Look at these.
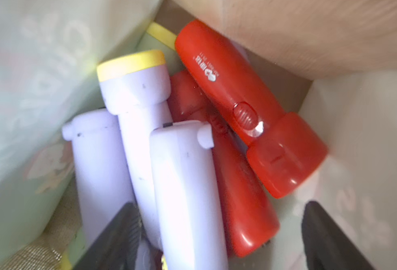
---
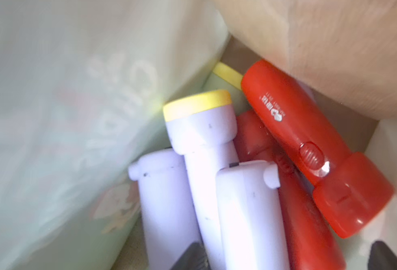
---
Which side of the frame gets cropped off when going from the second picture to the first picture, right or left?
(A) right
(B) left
B
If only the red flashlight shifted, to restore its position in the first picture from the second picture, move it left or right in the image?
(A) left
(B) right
A
